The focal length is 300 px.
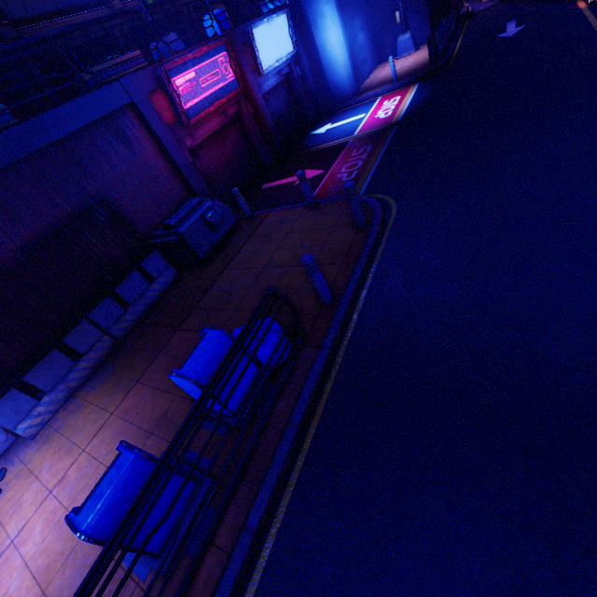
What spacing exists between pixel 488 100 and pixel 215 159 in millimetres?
9490

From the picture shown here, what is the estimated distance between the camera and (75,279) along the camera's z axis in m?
7.45

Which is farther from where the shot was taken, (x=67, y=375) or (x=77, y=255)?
(x=77, y=255)

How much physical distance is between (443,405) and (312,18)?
17911 mm

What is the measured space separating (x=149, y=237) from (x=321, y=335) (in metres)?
6.74

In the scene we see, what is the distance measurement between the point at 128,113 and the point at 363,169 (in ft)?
23.1

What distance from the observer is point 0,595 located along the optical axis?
4105 millimetres

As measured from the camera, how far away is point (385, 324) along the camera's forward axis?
4883mm

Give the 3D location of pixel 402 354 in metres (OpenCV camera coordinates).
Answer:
(1.53, 0.81, 4.38)

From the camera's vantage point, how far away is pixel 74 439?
576cm

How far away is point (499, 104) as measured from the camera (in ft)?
28.7

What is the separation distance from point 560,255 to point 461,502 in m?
3.81

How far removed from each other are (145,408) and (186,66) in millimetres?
9981

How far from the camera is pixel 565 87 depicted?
7859mm

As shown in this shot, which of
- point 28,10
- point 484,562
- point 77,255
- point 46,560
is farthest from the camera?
point 28,10

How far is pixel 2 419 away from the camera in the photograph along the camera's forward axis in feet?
19.6

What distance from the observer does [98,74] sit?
8.00 m

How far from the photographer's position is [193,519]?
3646 mm

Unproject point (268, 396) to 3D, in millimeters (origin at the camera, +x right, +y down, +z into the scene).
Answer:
(-465, 1509, 4578)

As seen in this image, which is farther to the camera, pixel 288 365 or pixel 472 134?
pixel 472 134

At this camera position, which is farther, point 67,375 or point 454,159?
point 454,159

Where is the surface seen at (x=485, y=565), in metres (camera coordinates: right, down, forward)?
(1.64, 2.34, 2.61)

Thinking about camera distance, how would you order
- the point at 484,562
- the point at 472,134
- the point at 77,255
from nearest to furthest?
the point at 484,562, the point at 77,255, the point at 472,134
